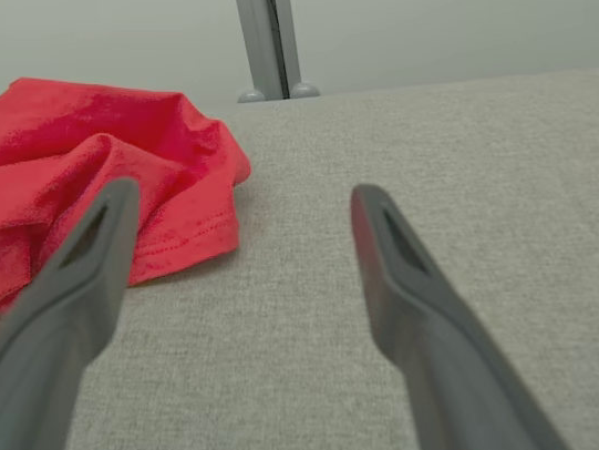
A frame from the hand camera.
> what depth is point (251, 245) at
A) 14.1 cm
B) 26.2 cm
B)
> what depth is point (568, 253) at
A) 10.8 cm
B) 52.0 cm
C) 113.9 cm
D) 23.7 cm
D)
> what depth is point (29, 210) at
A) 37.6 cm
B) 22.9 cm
B)
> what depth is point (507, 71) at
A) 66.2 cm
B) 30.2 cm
A)
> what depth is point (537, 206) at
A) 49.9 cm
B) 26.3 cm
B)
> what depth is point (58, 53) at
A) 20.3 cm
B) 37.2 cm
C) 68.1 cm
C)
